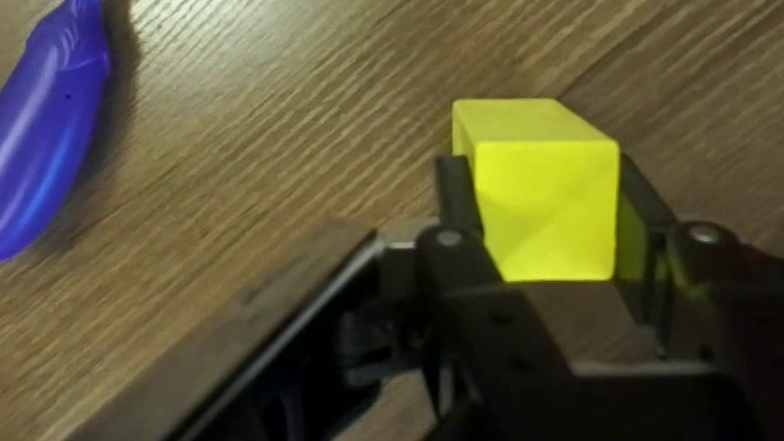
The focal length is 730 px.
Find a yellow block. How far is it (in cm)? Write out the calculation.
Pixel: (542, 155)
Edge pixels: (474, 190), (617, 190)
Size in pixels = 617 - 474 = 143 px
True size ~ 3.0 cm
Distance from the camera = focal length * true size / size in pixels = 730 * 3.0 / 143 = 15.3 cm
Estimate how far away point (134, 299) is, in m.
0.237
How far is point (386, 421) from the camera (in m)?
0.235
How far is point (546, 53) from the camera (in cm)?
21.2
